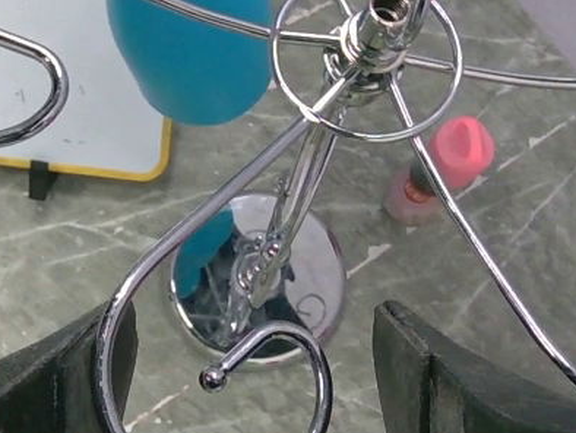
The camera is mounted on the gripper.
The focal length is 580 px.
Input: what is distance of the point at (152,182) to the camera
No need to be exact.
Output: approximately 0.48 meters
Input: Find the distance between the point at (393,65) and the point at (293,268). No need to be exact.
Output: approximately 0.31 meters
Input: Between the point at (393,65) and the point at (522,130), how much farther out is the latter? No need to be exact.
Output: approximately 0.39 meters
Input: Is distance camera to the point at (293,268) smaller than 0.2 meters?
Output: no
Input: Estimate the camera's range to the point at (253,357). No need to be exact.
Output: approximately 0.45 meters
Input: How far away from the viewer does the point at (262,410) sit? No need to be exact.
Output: approximately 0.44 meters
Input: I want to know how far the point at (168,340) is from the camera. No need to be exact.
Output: approximately 0.44 meters
